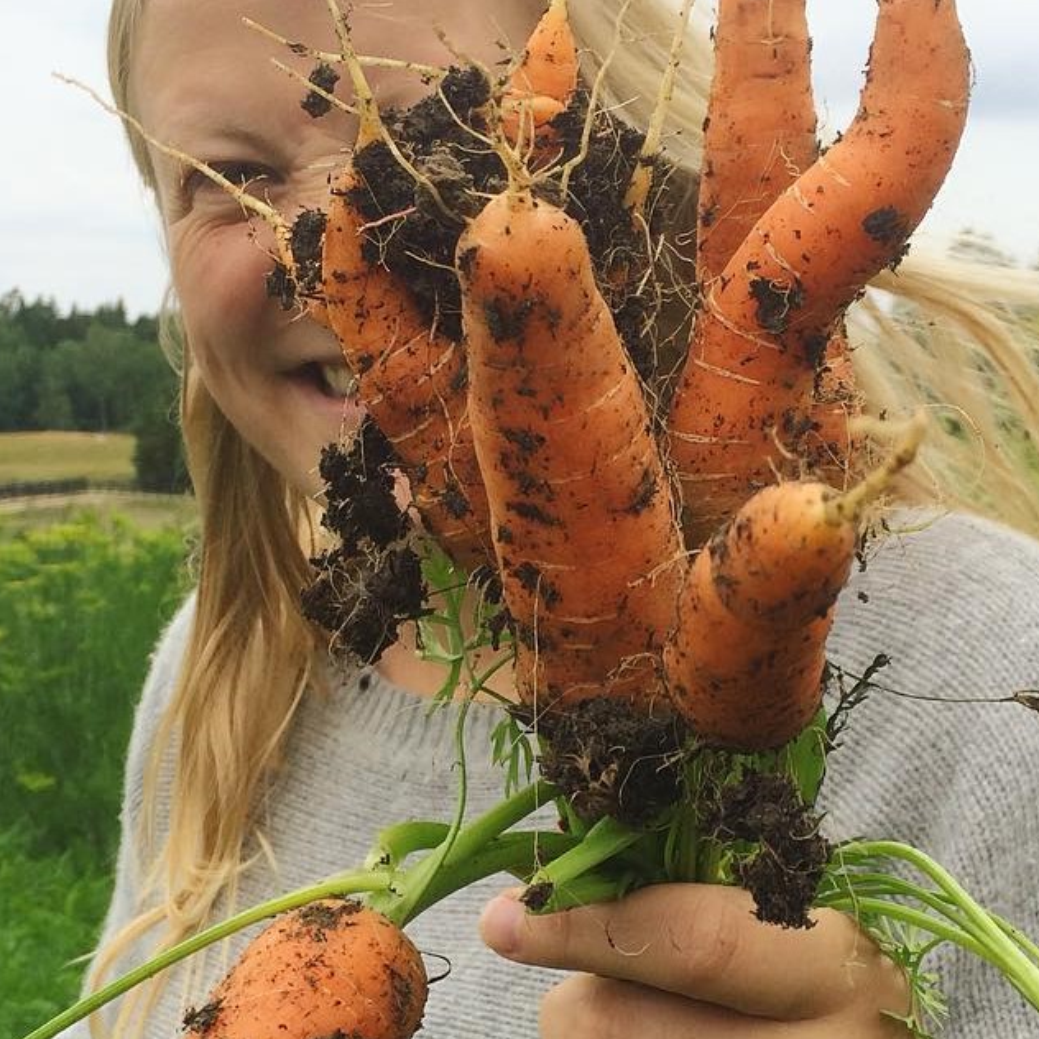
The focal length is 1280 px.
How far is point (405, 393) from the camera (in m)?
0.914
